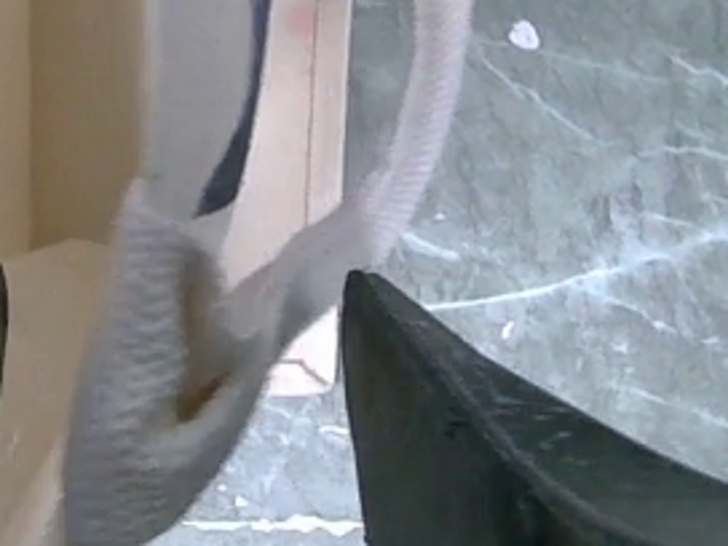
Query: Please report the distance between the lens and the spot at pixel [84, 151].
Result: 386 millimeters
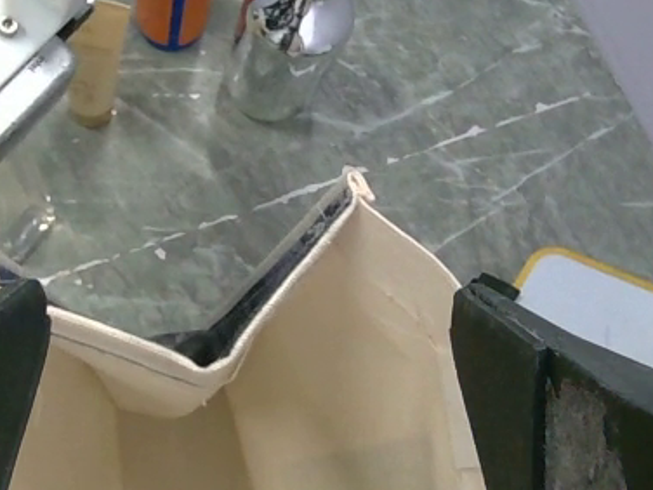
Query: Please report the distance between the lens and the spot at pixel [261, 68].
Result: 464 millimeters
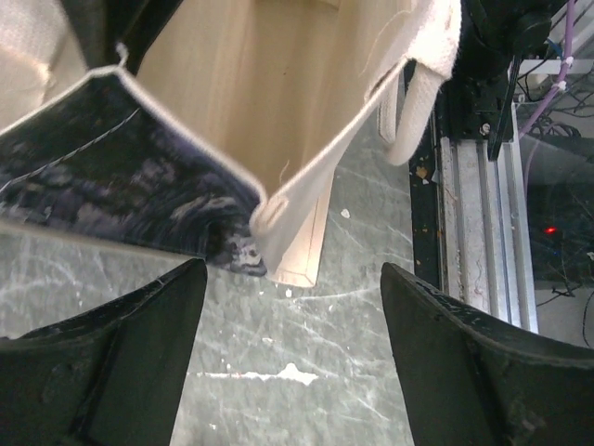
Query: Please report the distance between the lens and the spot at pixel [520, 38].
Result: 318 millimeters
